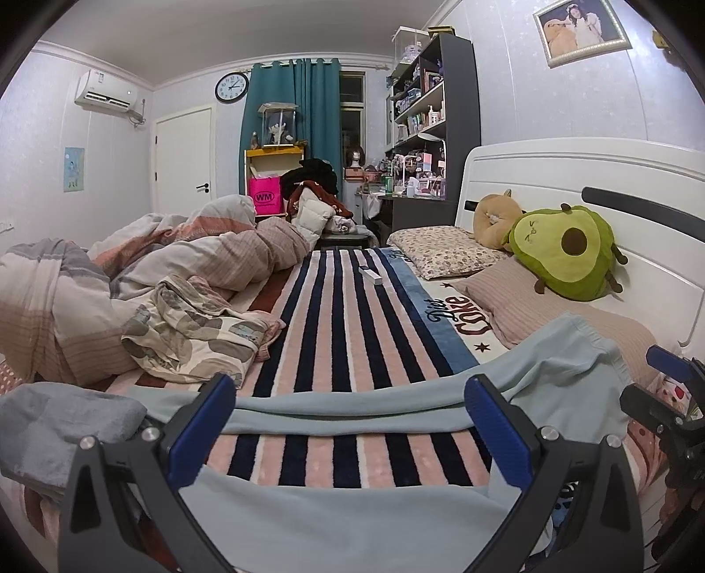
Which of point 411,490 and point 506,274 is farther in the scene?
point 506,274

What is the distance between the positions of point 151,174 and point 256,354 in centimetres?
348.3

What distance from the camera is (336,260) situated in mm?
1217

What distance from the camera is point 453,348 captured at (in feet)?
1.83

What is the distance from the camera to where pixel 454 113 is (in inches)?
50.49

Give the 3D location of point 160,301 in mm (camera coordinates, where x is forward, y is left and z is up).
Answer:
(475, 407, -9)

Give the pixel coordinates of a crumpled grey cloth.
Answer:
(62, 423)

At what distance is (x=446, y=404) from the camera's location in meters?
0.38

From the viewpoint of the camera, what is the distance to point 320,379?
1.558 feet

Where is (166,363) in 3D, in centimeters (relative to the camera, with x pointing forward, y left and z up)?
(44.1, 37.0, -13.5)

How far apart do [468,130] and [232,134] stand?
8.336ft

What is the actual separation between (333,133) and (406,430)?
296.5cm

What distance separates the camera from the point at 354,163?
2.83m

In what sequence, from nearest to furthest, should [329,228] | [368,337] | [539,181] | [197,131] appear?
[368,337] < [539,181] < [329,228] < [197,131]

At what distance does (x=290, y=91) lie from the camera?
2303 millimetres

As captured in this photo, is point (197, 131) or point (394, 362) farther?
point (197, 131)

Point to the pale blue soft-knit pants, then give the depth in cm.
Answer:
(353, 520), 22.2 cm

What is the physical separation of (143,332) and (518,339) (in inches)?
31.20

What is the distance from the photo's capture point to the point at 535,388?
1.181 feet
